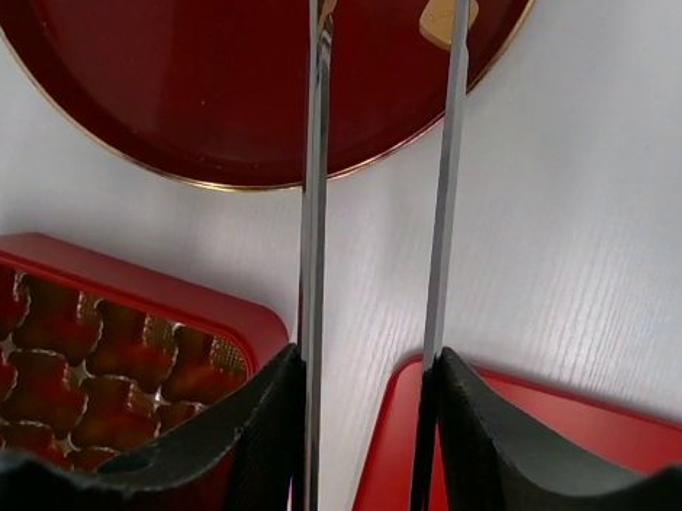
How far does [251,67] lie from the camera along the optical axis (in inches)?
12.17

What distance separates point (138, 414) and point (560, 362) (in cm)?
23.1

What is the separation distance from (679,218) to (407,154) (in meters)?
0.143

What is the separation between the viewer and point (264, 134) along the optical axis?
31.1cm

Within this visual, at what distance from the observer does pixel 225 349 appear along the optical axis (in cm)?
32.2

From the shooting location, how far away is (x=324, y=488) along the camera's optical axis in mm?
331

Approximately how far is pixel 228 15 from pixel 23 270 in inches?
6.56

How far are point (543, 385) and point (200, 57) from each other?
25.5cm

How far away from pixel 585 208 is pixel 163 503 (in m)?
0.279

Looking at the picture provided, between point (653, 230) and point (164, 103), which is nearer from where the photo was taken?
point (653, 230)

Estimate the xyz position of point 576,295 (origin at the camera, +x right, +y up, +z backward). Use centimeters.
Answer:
(12.5, -2.1, -29.2)

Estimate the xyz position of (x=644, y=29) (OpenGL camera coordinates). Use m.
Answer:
(0.149, 0.111, -0.273)

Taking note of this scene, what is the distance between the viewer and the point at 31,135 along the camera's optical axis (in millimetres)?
342

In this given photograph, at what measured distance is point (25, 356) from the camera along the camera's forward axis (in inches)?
12.07

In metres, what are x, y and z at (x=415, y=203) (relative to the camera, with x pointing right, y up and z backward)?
(0.040, 0.027, -0.303)

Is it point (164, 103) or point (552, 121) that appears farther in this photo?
point (164, 103)

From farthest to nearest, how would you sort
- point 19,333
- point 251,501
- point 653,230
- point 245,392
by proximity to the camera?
point 19,333
point 653,230
point 245,392
point 251,501

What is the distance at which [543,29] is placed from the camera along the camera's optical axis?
28.3 cm

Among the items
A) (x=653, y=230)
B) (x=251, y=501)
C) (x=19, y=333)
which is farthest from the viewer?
(x=19, y=333)

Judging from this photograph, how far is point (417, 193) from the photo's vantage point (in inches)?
11.91

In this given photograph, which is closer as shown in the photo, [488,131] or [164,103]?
[488,131]

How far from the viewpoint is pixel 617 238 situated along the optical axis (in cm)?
28.5

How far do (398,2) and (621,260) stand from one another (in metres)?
0.175
